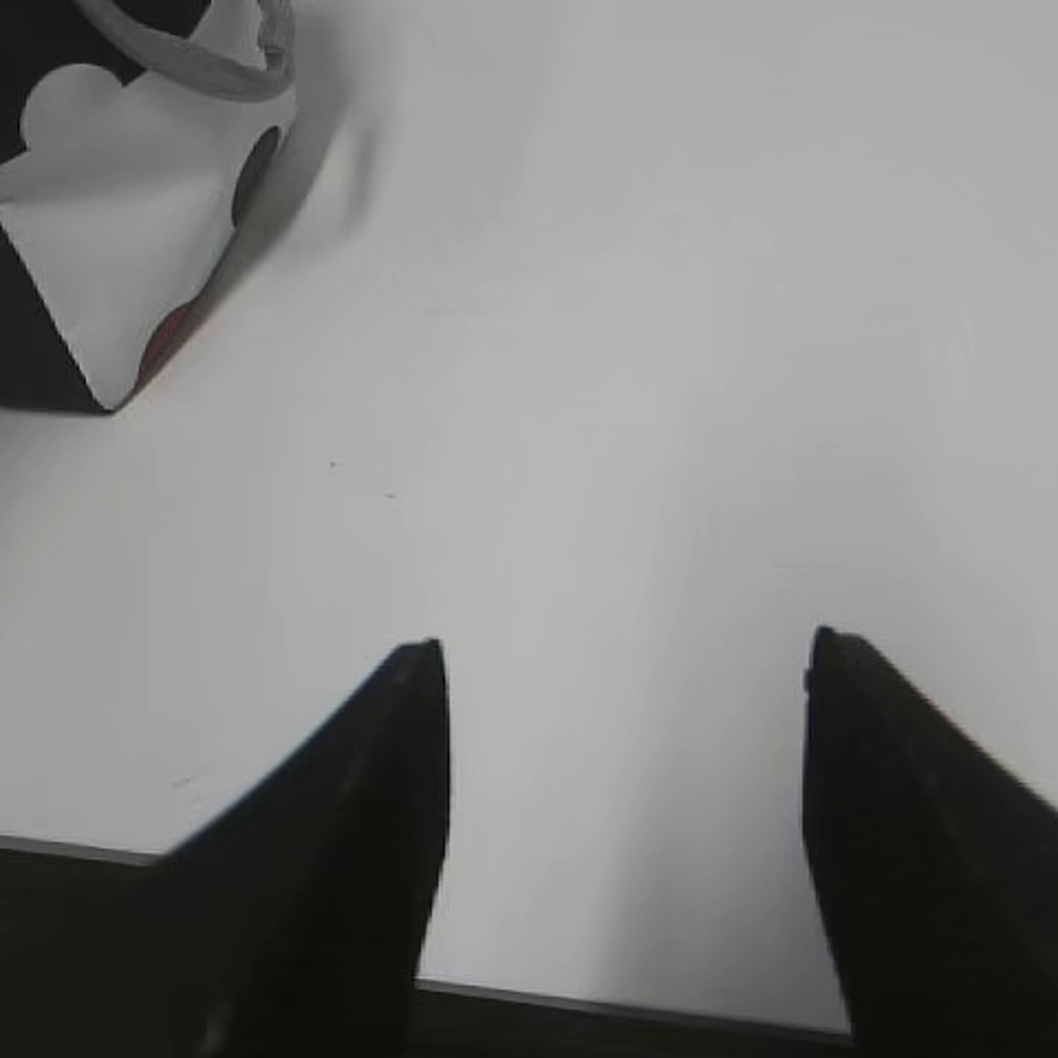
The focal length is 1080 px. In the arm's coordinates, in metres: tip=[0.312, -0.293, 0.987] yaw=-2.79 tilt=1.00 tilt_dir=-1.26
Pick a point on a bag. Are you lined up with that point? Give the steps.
Bag: pixel (104, 137)
Spot straight below the gripper: (559, 1013)
Error right in the picture ≈ -0.172 m
Error up in the picture ≈ 0.279 m
Picture right, in the arm's axes = (cos(yaw), sin(yaw)) = (cos(-2.79), sin(-2.79)) = (-0.939, -0.344)
Picture up, in the arm's axes = (-sin(yaw), cos(yaw)) = (0.344, -0.939)
Move = error right · picture right + error up · picture up = -0.172 · (-0.939, -0.344) + 0.279 · (0.344, -0.939) = (0.257, -0.203) m
Goal = tip + move = (0.312, -0.293) + (0.257, -0.203) = (0.569, -0.496) m
Length of the move = √(0.257² + (-0.203)²) = 0.328 m
Lined up (within 0.02 m)? 0.328 ≥ 0.02, so no
